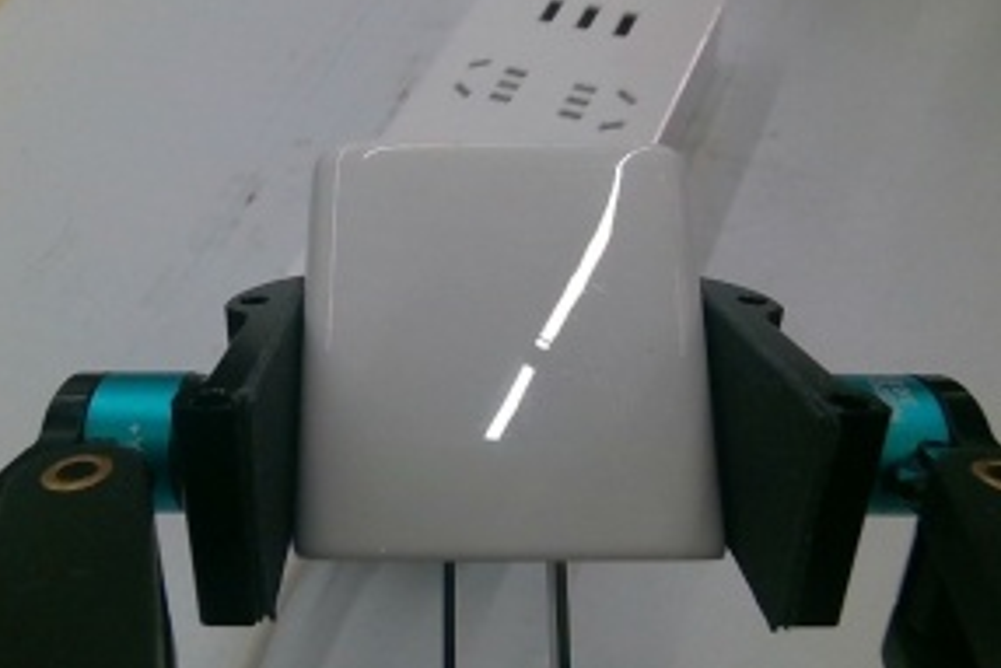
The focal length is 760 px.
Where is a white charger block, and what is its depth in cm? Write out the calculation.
Location: (505, 393)
Edges: (510, 148), (510, 557)
Span in pixels = 557 - 148 = 409 px
Actual span ~ 5.0 cm
Depth = focal length * actual span / span in pixels = 760 * 5.0 / 409 = 9.3 cm
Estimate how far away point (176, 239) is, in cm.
28.7
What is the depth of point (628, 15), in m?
0.270
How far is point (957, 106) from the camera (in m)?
0.262
